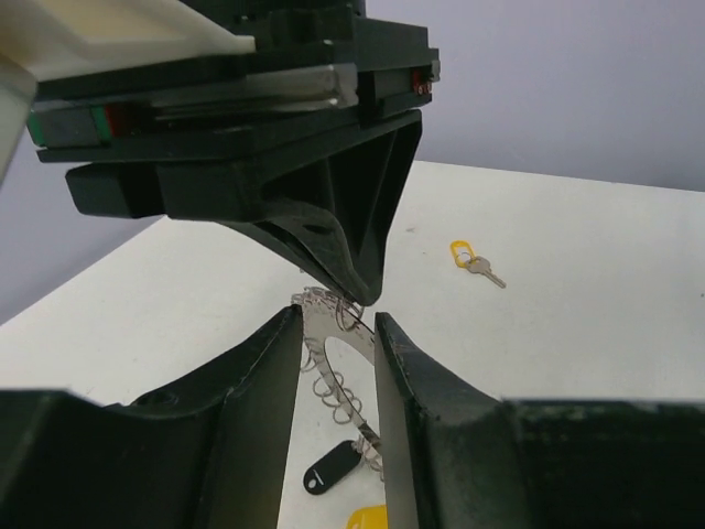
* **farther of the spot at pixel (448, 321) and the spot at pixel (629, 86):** The spot at pixel (629, 86)
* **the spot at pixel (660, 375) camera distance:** 0.34 meters
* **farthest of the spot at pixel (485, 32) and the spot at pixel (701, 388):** The spot at pixel (485, 32)
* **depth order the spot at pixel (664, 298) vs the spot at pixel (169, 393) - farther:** The spot at pixel (664, 298)
